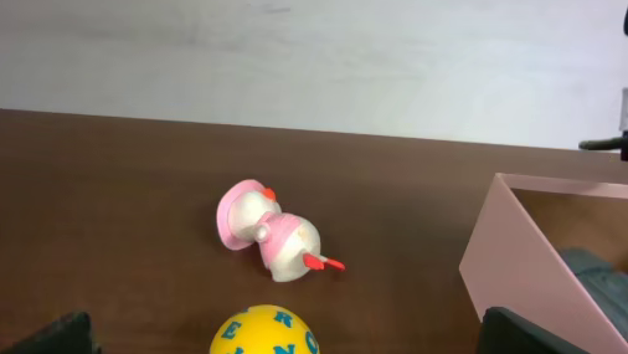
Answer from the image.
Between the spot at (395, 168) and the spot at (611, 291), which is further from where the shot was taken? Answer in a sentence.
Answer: Comparing the spot at (395, 168) and the spot at (611, 291), the more distant object is the spot at (395, 168).
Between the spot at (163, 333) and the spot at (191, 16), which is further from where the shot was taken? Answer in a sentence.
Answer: Comparing the spot at (163, 333) and the spot at (191, 16), the more distant object is the spot at (191, 16).
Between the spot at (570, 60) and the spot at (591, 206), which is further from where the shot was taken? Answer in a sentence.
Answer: Comparing the spot at (570, 60) and the spot at (591, 206), the more distant object is the spot at (570, 60).
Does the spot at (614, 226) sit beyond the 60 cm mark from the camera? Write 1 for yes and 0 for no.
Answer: 0
